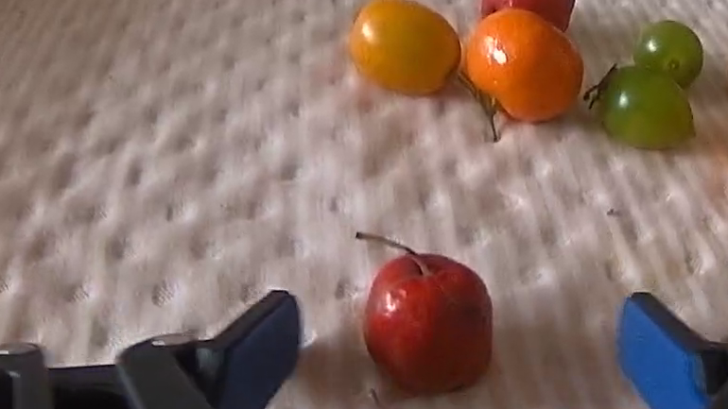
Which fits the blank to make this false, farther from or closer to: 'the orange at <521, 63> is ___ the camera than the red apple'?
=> Closer to.
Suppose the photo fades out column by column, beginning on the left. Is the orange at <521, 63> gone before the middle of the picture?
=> No.
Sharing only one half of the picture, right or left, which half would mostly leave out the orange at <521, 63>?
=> Left.
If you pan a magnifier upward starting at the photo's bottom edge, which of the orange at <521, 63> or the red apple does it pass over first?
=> The red apple.
